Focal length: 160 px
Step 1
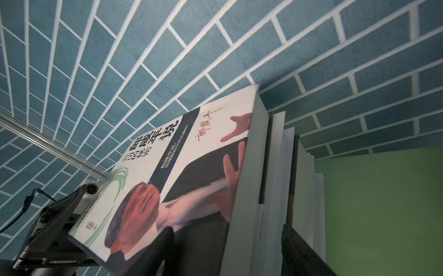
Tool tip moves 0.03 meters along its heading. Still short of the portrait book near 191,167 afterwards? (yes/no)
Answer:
yes
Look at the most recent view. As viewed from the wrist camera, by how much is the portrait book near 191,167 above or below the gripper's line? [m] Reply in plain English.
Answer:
A correction of 0.012 meters up.
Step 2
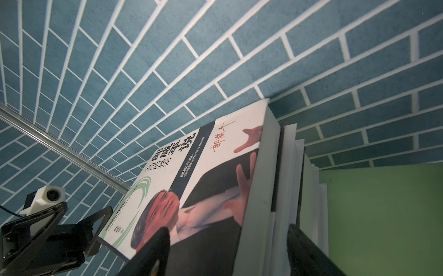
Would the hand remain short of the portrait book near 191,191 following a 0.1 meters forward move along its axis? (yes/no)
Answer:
no
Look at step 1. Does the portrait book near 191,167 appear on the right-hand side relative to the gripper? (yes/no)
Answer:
no
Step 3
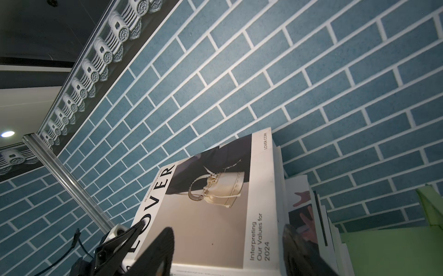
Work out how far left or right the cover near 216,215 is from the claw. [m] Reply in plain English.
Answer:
Probably 0.009 meters left.
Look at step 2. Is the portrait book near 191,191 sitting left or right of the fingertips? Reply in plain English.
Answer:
Left, no doubt.
